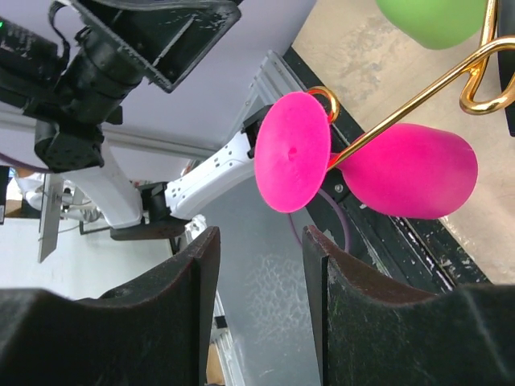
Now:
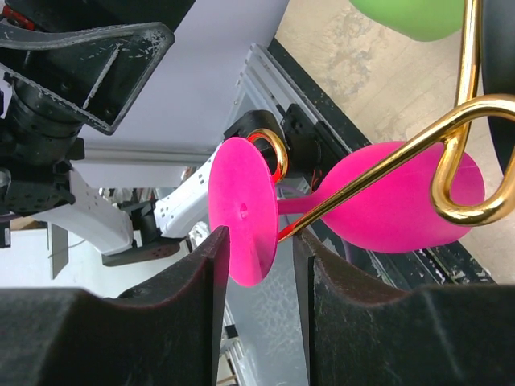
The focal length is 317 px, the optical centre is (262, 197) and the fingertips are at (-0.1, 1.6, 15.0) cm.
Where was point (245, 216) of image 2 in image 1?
[293, 158]
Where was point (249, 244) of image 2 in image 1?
[297, 176]
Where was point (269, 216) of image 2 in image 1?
[319, 155]
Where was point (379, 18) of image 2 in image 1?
[399, 24]
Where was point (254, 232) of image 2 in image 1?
[301, 168]
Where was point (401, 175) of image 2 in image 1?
[414, 145]
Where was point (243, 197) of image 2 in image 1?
[295, 140]
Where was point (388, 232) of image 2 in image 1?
[398, 197]
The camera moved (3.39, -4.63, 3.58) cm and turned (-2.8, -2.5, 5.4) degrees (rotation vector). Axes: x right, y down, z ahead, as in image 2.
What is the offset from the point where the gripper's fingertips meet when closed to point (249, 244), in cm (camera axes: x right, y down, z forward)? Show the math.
In image 1: (297, 176)
Lens distortion: small
Without the rotation = (297, 176) rotated by (2.8, 2.5, -5.4) degrees = (308, 156)
Parallax in y = 156 - 244 = -88 px
Pixels from centre = 156 - 197 = -41 px
Depth = (focal length * move down - pixels from centre * move ahead) / parallax = (317 * (-4.63) - (-41) * 3.58) / (-88) = (-1467.71 - (-146.78)) / (-88) = -1320.93 / (-88) = 15.0 cm
Right of the camera = (x - centre x) * depth / focal length = (249 - 262) * 15.0 / 317 = -0.6 cm
Down from the camera = (y - centre y) * depth / focal length = (244 - 197) * 15.0 / 317 = 2.2 cm
Offset = (right, down, depth) - fingertips = (-0.6, 2.2, 15.0) - (-0.1, 1.6, 15.0) = (-0.5, 0.6, 0.0) cm
Would closing now pinch that exact spot? yes
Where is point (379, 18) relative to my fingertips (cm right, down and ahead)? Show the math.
In image 1: (399, 24)
Lens distortion: small
Without the rotation = (399, 24) rotated by (2.8, 2.5, -5.4) degrees = (401, -14)
Parallax in y = -14 - 18 = -32 px
Pixels from centre = -14 - 197 = -211 px
Depth = (focal length * move down - pixels from centre * move ahead) / parallax = (317 * (-4.63) - (-211) * 3.58) / (-32) = (-1467.71 - (-755.38)) / (-32) = -712.33 / (-32) = 22.3 cm
Right of the camera = (x - centre x) * depth / focal length = (379 - 262) * 22.3 / 317 = 8.2 cm
Down from the camera = (y - centre y) * depth / focal length = (18 - 197) * 22.3 / 317 = -12.6 cm
Offset = (right, down, depth) - fingertips = (8.2, -12.6, 22.3) - (-0.1, 1.6, 15.0) = (8.3, -14.2, 7.3) cm
Would closing now pinch that exact spot? no
